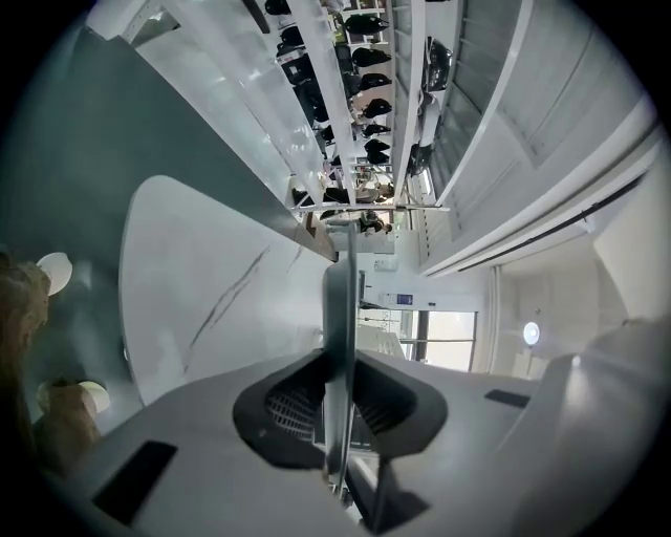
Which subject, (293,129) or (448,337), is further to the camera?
(448,337)

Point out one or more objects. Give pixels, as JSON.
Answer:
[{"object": "tray", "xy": [339, 303]}]

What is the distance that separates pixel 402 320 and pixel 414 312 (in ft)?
1.486

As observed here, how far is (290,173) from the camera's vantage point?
1909mm

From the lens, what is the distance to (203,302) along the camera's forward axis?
14.0 cm

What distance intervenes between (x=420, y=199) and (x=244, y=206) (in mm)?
5319

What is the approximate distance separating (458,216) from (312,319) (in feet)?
11.642

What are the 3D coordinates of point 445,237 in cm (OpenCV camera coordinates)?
(260.9, -81.3, 321.4)

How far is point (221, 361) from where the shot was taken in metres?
0.153

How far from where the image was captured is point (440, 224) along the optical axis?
11.211ft

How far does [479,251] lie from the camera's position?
1985 mm

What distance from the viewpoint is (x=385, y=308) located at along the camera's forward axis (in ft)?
14.550

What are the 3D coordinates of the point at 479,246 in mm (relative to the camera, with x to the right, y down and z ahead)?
(2193, -380, 1862)

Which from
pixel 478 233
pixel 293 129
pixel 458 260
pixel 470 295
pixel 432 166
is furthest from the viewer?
pixel 470 295

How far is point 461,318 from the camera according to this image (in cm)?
398.3

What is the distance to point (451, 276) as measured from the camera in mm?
4125

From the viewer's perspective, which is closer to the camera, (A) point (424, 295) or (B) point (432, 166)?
(B) point (432, 166)

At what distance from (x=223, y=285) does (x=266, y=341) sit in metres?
0.131
